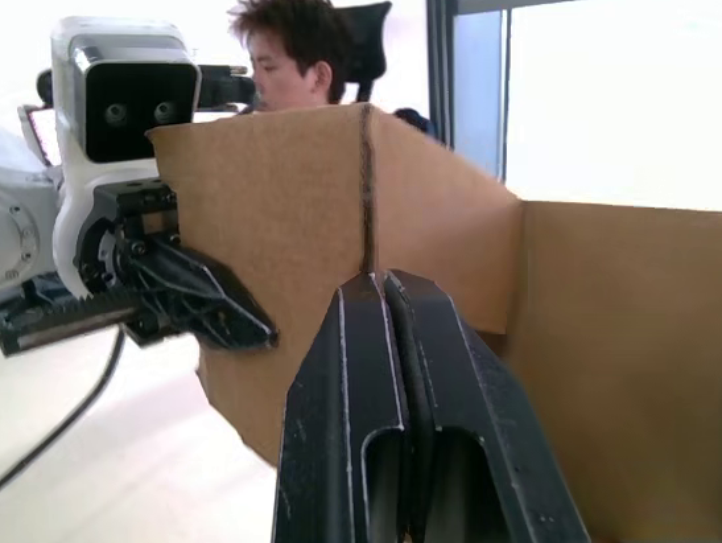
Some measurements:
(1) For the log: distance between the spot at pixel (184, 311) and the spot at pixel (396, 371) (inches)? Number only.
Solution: 4.6
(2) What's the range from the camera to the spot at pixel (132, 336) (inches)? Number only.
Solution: 7.6
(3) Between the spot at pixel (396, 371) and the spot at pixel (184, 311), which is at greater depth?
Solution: spot at pixel (184, 311)
